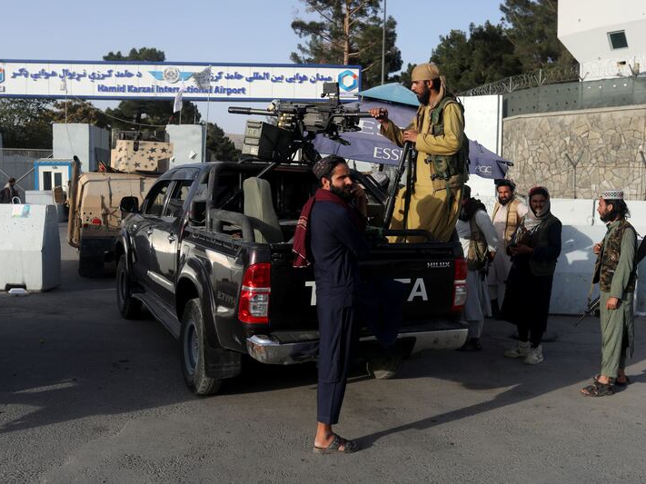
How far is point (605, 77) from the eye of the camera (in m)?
27.9

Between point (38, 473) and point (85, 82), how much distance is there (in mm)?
28684

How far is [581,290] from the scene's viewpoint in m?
9.03

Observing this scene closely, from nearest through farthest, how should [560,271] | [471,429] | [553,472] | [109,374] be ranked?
1. [553,472]
2. [471,429]
3. [109,374]
4. [560,271]

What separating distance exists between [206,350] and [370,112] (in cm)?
232

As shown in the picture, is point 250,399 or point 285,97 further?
point 285,97

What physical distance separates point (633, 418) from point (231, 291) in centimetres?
315

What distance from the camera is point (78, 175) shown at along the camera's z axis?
1238cm

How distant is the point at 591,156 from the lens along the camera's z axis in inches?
964

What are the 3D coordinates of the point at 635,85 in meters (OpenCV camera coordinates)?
(11.00, -5.50, 23.57)

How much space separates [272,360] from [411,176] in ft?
8.12

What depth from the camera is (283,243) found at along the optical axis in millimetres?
4482

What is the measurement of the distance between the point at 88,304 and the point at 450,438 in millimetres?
5994

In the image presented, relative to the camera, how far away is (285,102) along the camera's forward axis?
6.41 m

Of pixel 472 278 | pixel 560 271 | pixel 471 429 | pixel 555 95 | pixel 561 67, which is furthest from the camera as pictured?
pixel 561 67

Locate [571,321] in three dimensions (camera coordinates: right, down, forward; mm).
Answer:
(3223, 1035, 8663)

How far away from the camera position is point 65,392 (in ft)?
17.2

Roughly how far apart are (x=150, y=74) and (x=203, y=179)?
2567cm

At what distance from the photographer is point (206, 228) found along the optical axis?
5.42m

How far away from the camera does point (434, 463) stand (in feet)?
13.4

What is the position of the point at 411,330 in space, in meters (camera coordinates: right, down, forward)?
(0.64, 0.64, 4.82)

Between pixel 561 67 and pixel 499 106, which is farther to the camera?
pixel 561 67
